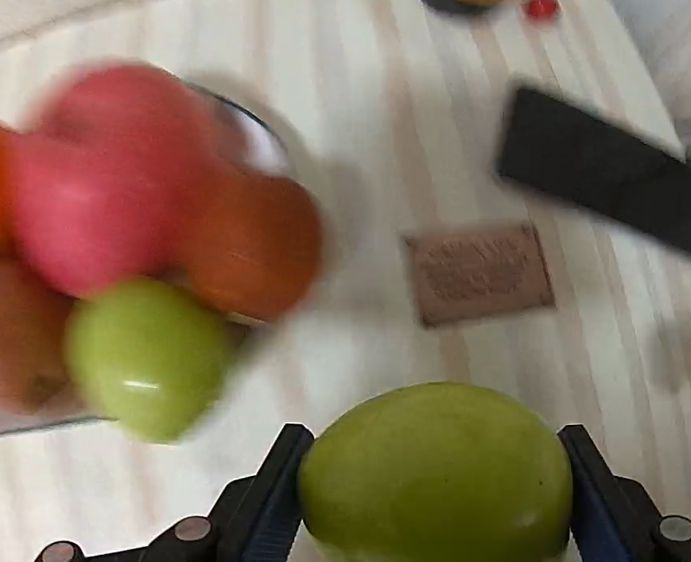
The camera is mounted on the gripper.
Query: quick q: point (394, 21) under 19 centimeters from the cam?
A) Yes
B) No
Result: B) No
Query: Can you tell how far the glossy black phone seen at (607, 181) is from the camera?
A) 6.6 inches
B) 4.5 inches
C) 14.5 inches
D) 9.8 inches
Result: D) 9.8 inches
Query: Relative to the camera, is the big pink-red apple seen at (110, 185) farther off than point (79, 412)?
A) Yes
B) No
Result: B) No
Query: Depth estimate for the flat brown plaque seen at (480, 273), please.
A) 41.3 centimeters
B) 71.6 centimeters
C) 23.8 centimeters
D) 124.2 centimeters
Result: C) 23.8 centimeters
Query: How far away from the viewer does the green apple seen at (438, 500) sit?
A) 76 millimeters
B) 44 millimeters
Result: A) 76 millimeters
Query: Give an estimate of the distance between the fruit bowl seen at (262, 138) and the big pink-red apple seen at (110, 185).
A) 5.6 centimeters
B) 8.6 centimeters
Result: B) 8.6 centimeters
